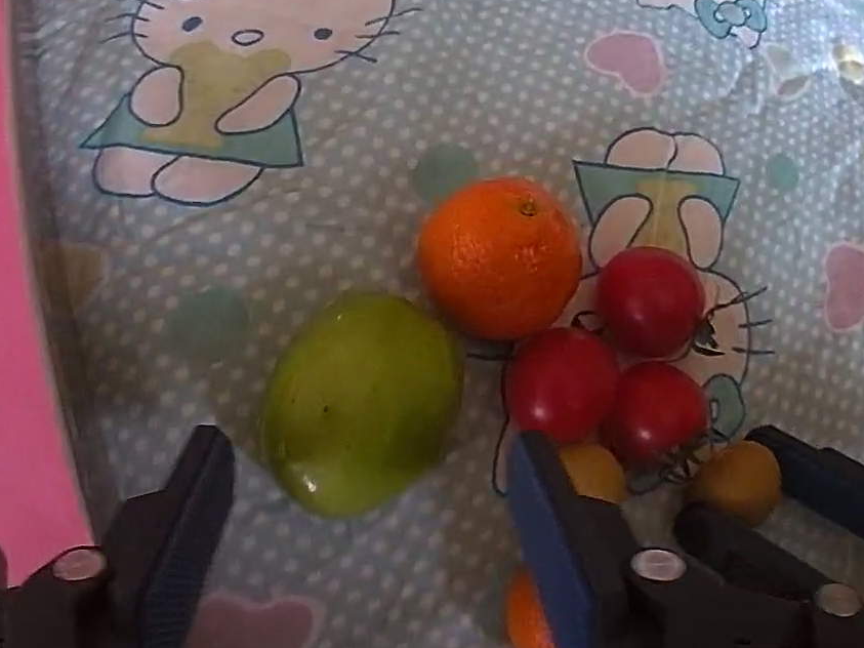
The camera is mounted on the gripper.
Q1. Split the photo with one vertical cut so the green fruit at (360, 403) and the dimpled round orange at (498, 259) land in different parts: is the dimpled round orange at (498, 259) in the right or left part?
A1. Right.

Q2. In this photo, which edge of the green fruit at (360, 403) faces toward the dimpled round orange at (498, 259): left or right?
A2. Right.

